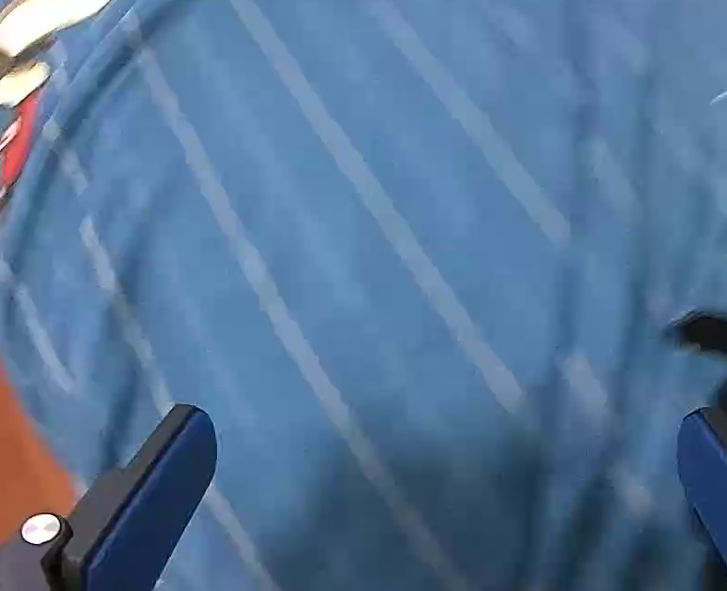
point (x=592, y=252) z distance from camera (cm) ... 24
the blue bedspread located at (x=401, y=134) z-depth (cm) ... 26
